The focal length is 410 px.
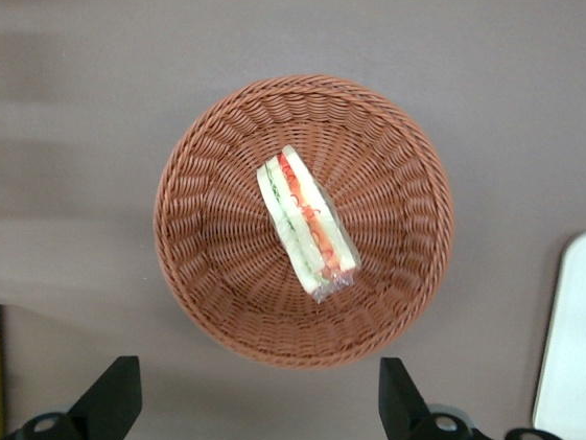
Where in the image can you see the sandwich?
(306,223)

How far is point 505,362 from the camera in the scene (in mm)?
473

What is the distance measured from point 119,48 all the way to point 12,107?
5.32 inches

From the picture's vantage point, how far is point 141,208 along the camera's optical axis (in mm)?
453

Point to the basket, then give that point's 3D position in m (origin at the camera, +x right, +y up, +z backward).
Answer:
(207,291), at (-0.092, -0.077, -0.434)

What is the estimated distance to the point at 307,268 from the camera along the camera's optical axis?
1.102ft

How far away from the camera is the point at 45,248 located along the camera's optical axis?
0.464m

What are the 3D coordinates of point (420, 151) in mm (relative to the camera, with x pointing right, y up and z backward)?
(117, 63, -375)

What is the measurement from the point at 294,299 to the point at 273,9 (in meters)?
0.305

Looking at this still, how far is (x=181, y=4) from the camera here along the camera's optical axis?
1.371 feet

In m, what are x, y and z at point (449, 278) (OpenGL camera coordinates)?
(0.178, -0.067, -0.458)

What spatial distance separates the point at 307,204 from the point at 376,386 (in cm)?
26.3

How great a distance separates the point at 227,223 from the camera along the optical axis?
440 millimetres

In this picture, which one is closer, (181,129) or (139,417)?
(181,129)

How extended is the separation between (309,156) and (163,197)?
15.3 centimetres

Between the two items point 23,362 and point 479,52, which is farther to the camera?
point 23,362

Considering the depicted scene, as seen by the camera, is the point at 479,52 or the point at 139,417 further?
the point at 139,417

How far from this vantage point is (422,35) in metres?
0.418

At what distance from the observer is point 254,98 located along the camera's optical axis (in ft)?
1.232
